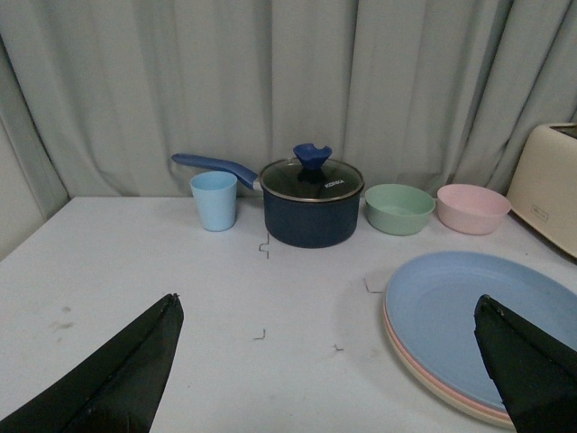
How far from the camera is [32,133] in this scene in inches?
23.75

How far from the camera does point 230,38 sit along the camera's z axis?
53.3 centimetres

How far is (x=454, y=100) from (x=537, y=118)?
14.9 centimetres

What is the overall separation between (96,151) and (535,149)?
2.490ft

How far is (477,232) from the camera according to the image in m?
0.601

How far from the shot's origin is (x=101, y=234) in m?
0.601

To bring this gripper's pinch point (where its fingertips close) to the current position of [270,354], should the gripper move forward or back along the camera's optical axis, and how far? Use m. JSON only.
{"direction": "forward", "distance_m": 0.292}

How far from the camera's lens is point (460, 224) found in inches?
23.75

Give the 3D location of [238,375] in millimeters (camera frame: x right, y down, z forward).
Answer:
(-52, 159, 371)

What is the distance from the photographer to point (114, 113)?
59.4 cm

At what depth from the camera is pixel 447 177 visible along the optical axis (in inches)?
26.49

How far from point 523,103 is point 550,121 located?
6.1cm

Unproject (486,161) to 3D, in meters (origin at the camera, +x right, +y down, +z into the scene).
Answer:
(0.364, -0.110, 0.657)

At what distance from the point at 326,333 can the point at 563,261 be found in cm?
40.3

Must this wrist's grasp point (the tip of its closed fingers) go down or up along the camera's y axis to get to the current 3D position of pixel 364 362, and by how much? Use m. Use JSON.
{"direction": "down", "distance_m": 0.129}

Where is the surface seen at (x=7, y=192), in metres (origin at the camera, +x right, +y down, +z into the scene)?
(-0.440, -0.046, 0.559)

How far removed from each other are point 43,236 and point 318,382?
51.3 cm

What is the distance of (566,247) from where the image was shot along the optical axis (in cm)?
53.8

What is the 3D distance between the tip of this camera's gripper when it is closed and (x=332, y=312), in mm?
360

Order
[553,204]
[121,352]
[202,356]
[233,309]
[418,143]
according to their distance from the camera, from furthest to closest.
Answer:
[418,143], [553,204], [233,309], [202,356], [121,352]

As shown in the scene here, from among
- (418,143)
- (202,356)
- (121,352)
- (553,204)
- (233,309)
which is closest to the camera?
(121,352)

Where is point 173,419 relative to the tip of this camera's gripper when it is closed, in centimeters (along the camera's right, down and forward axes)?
(-11.5, 16.2, 22.8)

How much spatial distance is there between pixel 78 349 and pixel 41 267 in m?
0.197

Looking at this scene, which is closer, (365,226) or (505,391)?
(505,391)

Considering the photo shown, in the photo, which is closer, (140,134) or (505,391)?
(505,391)

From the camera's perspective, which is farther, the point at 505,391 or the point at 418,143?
the point at 418,143

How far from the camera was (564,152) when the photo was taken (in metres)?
0.537
